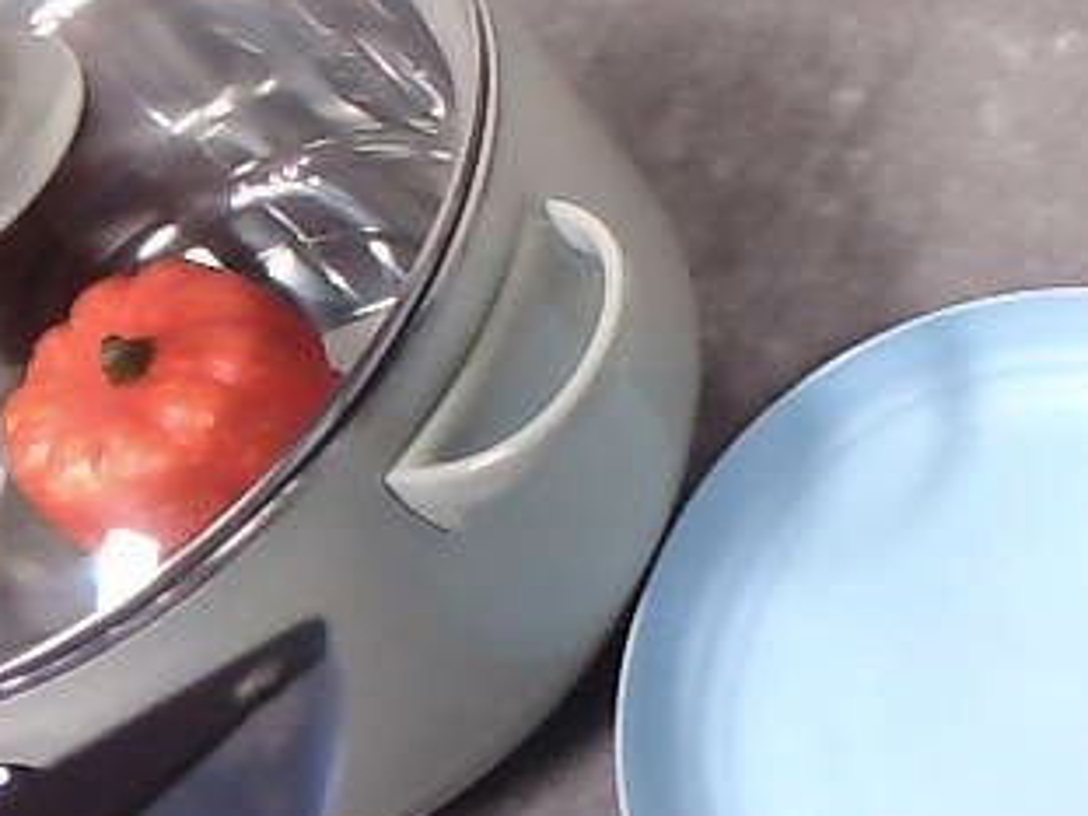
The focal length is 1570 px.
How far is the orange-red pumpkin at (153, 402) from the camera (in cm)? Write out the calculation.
True size ≈ 7.5 cm
Edge pixels: (40, 509), (273, 291)
Size in the image = √((273 − 40)² + (509 − 291)²) = 319 px
Distance = focal length × true size ÷ size in the image = 1570 × 7.5 ÷ 319 = 36.9 cm
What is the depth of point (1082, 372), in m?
0.400
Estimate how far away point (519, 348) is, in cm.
33.6
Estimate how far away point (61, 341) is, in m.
0.396
